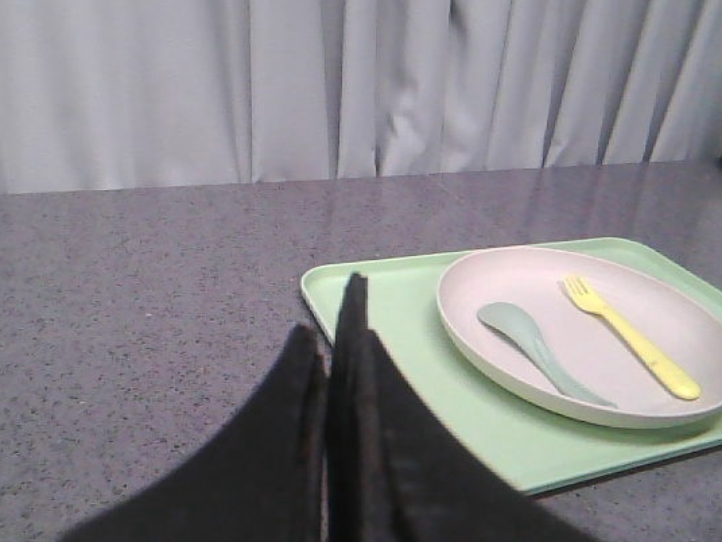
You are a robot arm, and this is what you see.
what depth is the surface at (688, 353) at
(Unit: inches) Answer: about 20.9 inches
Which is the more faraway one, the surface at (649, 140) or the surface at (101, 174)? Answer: the surface at (649, 140)
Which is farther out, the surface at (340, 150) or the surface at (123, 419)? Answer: the surface at (340, 150)
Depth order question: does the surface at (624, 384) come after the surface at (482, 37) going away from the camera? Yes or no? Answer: no
